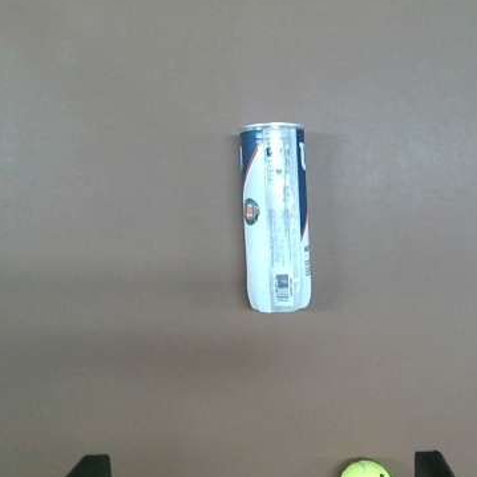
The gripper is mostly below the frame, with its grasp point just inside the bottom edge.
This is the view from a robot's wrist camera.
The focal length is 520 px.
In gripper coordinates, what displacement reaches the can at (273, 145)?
Left by 1.2 cm, up by 15.1 cm and forward by 41.4 cm

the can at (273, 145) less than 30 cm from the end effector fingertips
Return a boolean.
False

